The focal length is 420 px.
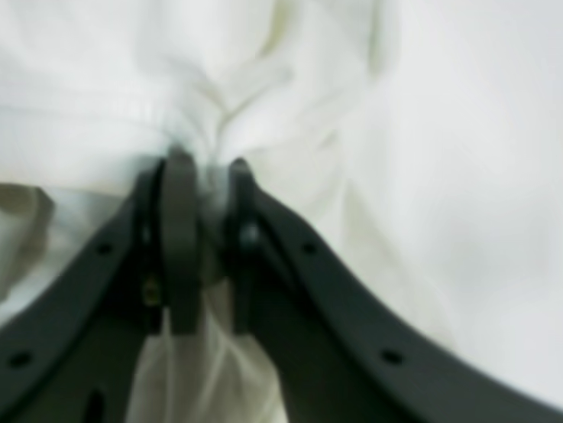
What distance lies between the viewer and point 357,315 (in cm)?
7.0

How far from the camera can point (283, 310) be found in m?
0.084

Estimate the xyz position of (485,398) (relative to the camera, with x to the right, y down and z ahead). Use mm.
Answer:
(25, 23, 57)

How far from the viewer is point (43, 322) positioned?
61mm

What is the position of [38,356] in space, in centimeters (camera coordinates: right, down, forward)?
(-3.4, 2.1, 5.5)

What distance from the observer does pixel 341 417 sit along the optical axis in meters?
0.068

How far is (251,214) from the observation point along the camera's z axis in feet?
0.309

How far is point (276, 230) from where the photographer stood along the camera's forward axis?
0.295 ft

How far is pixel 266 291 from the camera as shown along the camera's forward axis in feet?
0.297

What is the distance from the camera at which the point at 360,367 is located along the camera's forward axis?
0.060 meters

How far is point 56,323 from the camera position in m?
0.061

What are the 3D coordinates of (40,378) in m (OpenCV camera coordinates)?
(-0.032, 0.022, 0.051)
